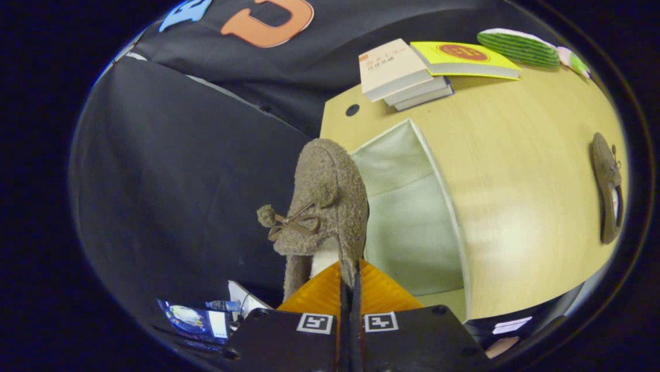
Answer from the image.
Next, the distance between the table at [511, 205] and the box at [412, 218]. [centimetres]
I'd say 20.0 centimetres.

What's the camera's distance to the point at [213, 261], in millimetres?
Around 746 millimetres.

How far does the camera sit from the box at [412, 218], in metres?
About 0.343 metres from the camera.

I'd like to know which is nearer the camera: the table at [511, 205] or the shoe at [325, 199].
The nearer one is the shoe.

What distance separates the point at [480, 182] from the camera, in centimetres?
Close to 27.7 centimetres.

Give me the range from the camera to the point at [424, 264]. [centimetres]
Roughly 29.5 centimetres from the viewpoint.

